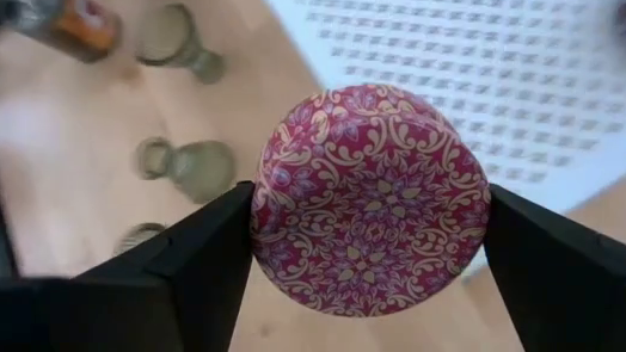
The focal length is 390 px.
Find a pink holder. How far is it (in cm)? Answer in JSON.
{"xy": [373, 203], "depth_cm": 8.8}
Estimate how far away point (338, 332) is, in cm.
35.4
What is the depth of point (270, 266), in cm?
9.2
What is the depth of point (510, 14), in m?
0.23
